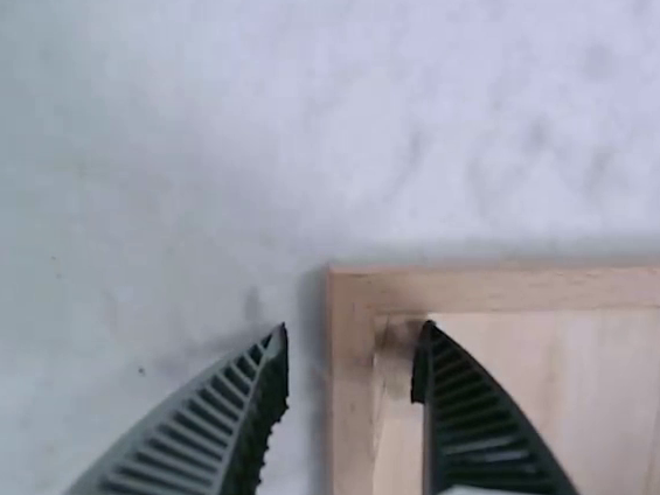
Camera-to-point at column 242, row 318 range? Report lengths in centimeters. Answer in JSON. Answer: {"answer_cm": 11.8}
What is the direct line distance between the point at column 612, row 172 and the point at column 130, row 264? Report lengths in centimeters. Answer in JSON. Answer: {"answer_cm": 10.8}
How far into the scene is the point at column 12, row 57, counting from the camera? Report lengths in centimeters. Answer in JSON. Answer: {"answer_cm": 10.0}
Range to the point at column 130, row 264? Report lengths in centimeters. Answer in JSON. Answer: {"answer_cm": 11.2}
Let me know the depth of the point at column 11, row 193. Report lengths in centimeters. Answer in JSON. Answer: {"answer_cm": 10.6}
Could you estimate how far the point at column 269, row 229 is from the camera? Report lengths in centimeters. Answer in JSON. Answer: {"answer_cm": 11.4}
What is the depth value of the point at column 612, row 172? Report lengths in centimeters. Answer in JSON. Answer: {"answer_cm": 11.9}
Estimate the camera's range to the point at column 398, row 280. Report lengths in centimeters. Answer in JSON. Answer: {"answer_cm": 11.9}
